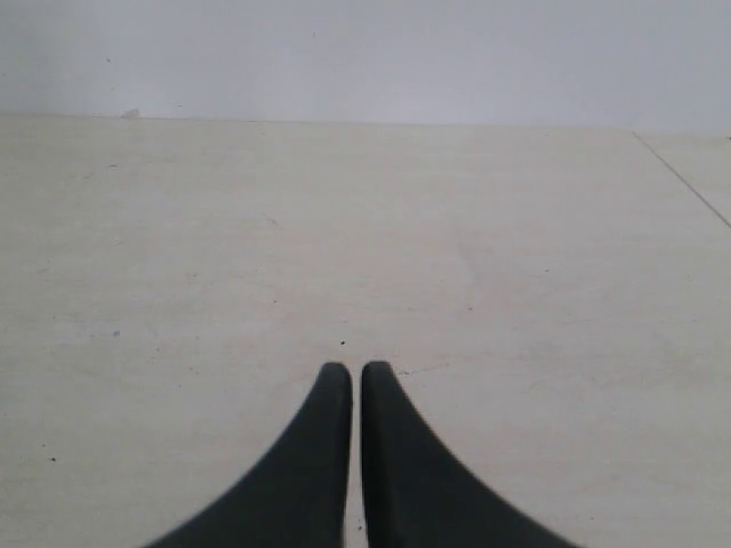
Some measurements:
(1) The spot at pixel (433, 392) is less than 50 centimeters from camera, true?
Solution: yes
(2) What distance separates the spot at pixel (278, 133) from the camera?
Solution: It's about 64.5 centimeters away.
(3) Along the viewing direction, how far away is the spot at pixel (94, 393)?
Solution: I'd say 33.1 centimeters.
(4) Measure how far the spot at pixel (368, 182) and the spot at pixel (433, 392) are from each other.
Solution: Looks like 26.8 centimeters.
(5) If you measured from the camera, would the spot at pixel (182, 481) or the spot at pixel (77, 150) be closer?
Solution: The spot at pixel (182, 481) is closest.
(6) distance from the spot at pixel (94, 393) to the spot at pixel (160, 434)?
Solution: Roughly 5.4 centimeters in a straight line.
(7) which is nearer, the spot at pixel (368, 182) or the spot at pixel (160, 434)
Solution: It's the spot at pixel (160, 434).
